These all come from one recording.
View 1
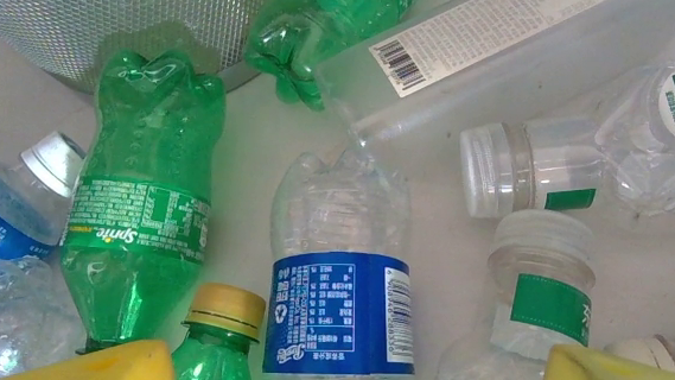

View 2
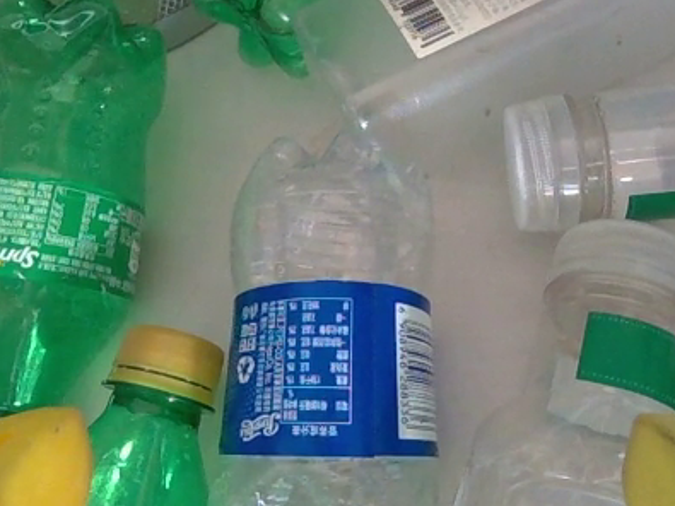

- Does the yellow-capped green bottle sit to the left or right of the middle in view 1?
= left
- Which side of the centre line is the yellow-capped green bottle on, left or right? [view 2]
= left
